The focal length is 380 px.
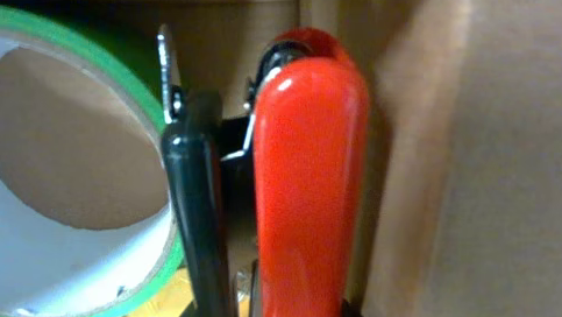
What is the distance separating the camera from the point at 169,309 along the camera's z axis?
5.66 inches

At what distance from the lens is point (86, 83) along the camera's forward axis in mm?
136

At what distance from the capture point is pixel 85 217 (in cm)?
15.3

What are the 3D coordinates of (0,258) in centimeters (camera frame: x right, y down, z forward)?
(-9.8, 3.5, 12.7)

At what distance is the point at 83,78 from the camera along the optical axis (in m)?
0.135

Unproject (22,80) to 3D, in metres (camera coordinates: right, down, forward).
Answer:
(-0.093, -0.028, 0.133)

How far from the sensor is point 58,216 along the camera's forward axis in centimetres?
15.2

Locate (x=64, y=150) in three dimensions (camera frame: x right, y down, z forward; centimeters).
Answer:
(-8.4, -0.3, 14.3)

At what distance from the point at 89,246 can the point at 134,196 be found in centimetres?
2.6

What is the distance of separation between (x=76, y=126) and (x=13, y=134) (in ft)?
0.078

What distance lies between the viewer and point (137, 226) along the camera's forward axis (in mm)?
150

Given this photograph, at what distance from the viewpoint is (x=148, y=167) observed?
0.490ft

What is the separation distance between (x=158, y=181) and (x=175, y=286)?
0.042 metres

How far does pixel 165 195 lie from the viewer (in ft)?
0.508

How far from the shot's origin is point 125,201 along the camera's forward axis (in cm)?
15.3

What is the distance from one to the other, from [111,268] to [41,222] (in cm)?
4.2

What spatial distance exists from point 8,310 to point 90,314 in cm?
2.6
